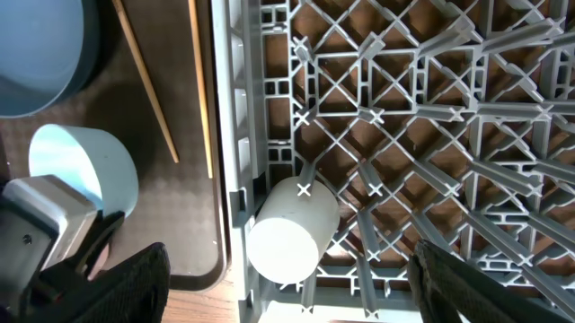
[request] Imagine someone sliding the small light blue bowl at pixel (83,169) over to the white cup. Right or left, in the image?
[reply] Right.
[request] is the white cup down or up from the small light blue bowl at pixel (83,169) in the frame
[reply] Down.
[request] Is the white cup slimmer than 2 inches?
[reply] No.
